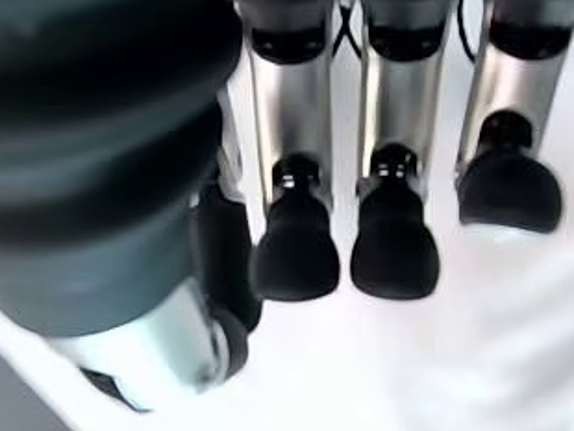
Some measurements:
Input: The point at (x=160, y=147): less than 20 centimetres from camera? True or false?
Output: true
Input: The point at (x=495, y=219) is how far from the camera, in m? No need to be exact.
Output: 0.11 metres
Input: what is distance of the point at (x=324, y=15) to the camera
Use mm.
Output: 117 millimetres
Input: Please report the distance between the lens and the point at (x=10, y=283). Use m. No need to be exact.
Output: 0.08 metres
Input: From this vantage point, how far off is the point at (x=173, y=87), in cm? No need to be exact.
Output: 7 centimetres
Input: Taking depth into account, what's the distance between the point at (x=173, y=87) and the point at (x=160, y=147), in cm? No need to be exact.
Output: 1 centimetre
